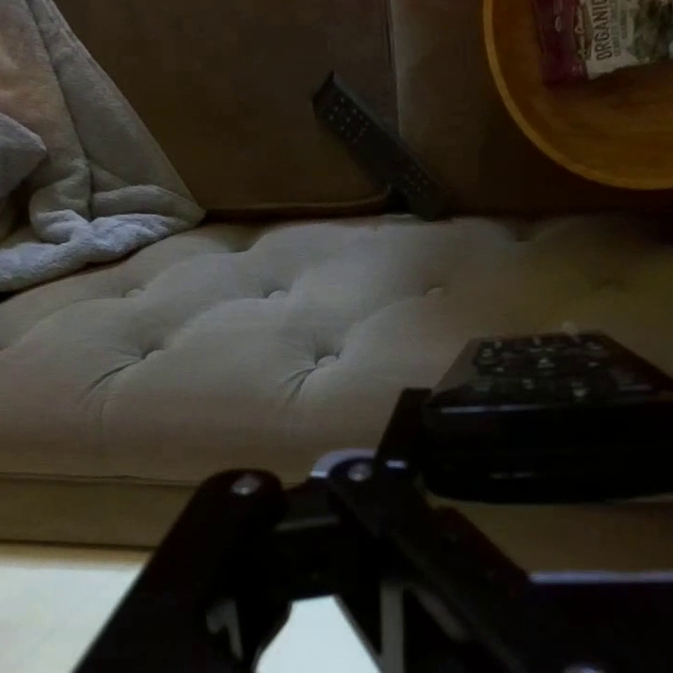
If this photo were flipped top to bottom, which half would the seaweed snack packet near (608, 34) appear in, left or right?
right
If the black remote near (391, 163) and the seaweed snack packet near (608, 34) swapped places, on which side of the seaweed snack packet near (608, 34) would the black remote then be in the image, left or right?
right
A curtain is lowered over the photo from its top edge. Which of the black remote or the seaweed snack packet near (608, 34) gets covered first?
the seaweed snack packet
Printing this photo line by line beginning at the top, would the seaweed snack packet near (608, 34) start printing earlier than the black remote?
yes
